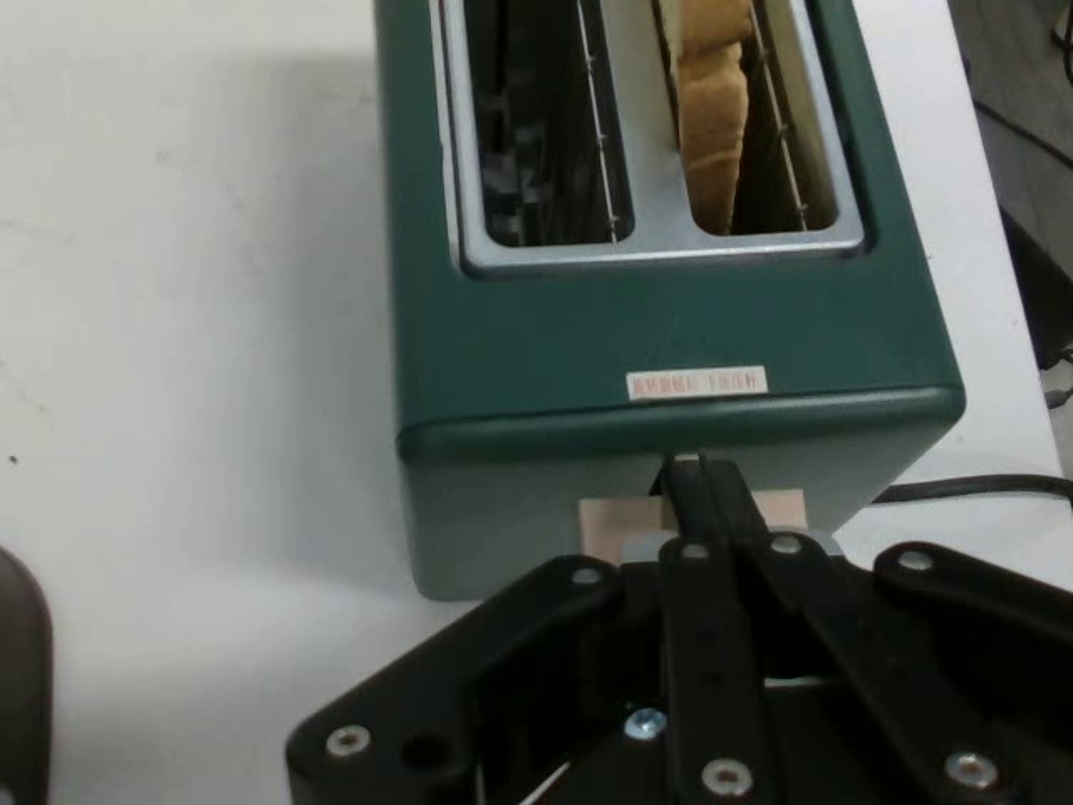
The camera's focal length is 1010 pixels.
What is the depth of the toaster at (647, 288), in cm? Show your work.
Physical size ≈ 12.2 cm
Edge pixels: (393, 301), (929, 275)
Size in pixels = sqrt((929 - 393)^2 + (301 - 275)^2) = 537 px
Distance = focal length * physical size / size in pixels = 1010 * 12.2 / 537 = 22.9 cm
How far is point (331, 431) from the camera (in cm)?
37.4
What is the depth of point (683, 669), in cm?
11.3
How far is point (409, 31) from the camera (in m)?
0.255
